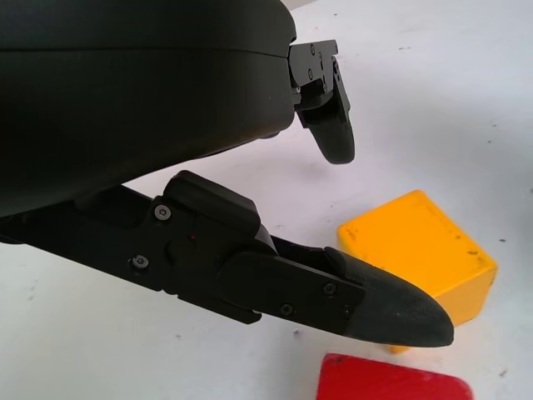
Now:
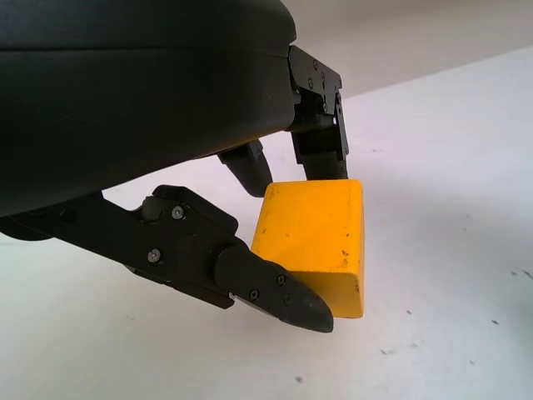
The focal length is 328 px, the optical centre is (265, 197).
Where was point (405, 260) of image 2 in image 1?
[440, 191]
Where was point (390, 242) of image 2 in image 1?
[426, 170]
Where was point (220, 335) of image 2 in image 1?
hidden
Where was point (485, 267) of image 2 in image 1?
[529, 204]
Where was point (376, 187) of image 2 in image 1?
[421, 104]
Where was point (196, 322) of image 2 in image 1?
hidden
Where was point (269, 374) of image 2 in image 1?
hidden
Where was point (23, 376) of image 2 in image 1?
[84, 279]
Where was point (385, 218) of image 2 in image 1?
[424, 142]
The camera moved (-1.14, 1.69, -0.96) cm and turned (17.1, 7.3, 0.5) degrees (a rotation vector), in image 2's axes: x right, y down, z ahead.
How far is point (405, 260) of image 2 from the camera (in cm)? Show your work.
Same point in image 1: (440, 191)
Lens distortion: small
Corrected for the turn = (440, 191) rotated by (-17.1, -7.3, -0.5) degrees = (395, 288)
Parallax in y = 288 − 260 = 28 px
Pixels from centre = 288 − 197 = 91 px
Depth = (focal length × move down − pixels from centre × move ahead) ÷ parallax = (328 × 1.69 − 91 × (-0.96)) ÷ 28 = (554.32 − (-87.36)) ÷ 28 = 641.68 ÷ 28 = 22.9 cm
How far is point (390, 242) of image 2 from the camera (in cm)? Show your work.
Same point in image 1: (426, 170)
Lens distortion: small
Corrected for the turn = (426, 170) rotated by (-17.1, -7.3, -0.5) degrees = (379, 267)
Parallax in y = 267 − 242 = 25 px
Pixels from centre = 267 − 197 = 70 px
Depth = (focal length × move down − pixels from centre × move ahead) ÷ parallax = (328 × 1.69 − 70 × (-0.96)) ÷ 25 = (554.32 − (-67.2)) ÷ 25 = 621.52 ÷ 25 = 24.9 cm
